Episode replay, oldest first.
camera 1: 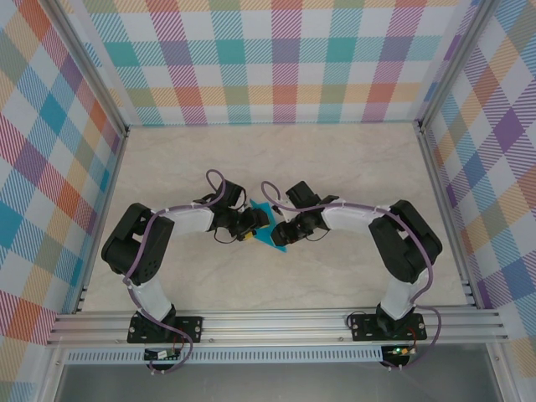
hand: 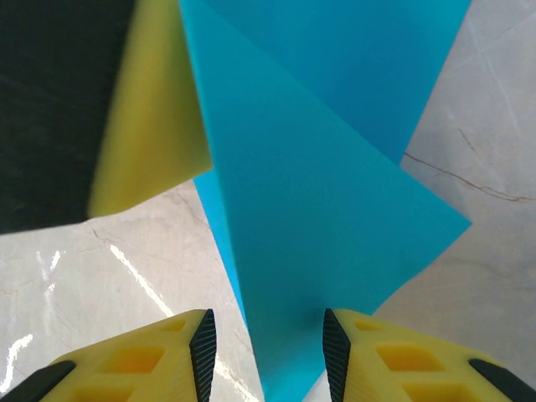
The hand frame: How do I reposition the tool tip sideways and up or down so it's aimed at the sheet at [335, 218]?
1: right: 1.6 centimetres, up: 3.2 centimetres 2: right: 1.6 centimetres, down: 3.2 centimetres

1

